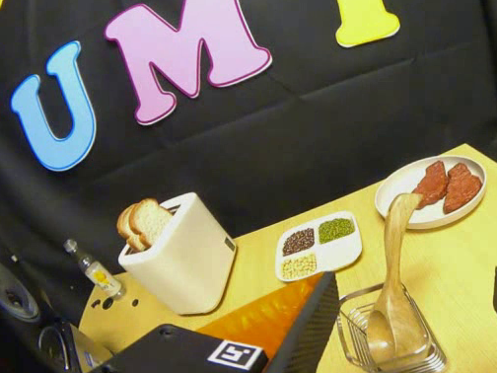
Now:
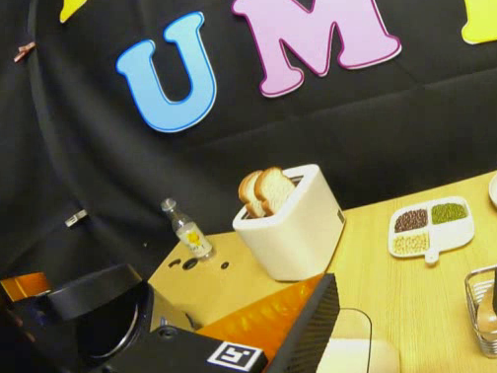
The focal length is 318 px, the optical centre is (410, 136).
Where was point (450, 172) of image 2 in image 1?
[335, 186]
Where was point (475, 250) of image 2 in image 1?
[365, 267]
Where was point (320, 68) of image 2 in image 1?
[192, 89]
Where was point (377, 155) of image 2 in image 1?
[259, 175]
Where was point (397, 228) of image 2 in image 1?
[285, 251]
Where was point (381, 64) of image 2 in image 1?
[252, 79]
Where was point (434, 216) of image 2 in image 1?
[321, 235]
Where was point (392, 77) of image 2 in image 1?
[267, 91]
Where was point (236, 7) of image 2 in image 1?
[108, 32]
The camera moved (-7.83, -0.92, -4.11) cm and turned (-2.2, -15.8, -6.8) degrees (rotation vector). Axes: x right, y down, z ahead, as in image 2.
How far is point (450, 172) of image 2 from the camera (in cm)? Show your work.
Same point in image 1: (335, 186)
Lens distortion: too large to triangulate
Depth ~ 85.3 cm
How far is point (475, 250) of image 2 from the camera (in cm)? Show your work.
Same point in image 1: (365, 267)
Lens distortion: too large to triangulate
Depth ~ 48.7 cm
